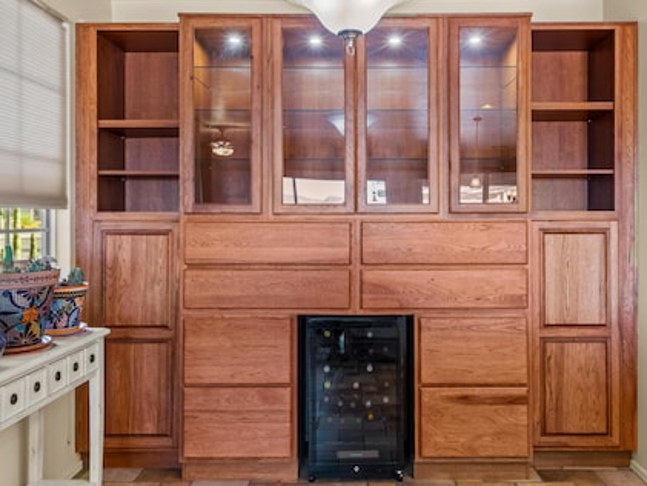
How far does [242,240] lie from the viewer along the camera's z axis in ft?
9.55

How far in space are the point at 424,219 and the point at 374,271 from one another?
0.37m

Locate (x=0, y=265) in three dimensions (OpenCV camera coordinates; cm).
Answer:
(-122, 8, 223)

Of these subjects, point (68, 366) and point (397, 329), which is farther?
point (397, 329)

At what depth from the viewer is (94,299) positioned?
10.2ft

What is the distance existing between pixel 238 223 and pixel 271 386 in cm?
84

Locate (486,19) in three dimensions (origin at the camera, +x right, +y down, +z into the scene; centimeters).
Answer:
(84, -115, 281)

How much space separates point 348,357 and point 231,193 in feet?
3.42

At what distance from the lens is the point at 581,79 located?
329 centimetres

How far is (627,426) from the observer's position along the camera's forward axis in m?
2.96

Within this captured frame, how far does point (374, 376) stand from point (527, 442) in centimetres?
84

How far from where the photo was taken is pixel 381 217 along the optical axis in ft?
9.42

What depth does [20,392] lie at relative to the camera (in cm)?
202

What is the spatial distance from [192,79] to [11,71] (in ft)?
2.63

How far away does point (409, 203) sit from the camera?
2.89m

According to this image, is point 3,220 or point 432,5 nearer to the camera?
point 3,220

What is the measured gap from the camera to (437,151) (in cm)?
285

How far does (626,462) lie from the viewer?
303 cm

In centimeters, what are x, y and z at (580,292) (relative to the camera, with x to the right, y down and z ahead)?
(138, 27, 297)

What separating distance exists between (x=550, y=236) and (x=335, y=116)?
131 cm
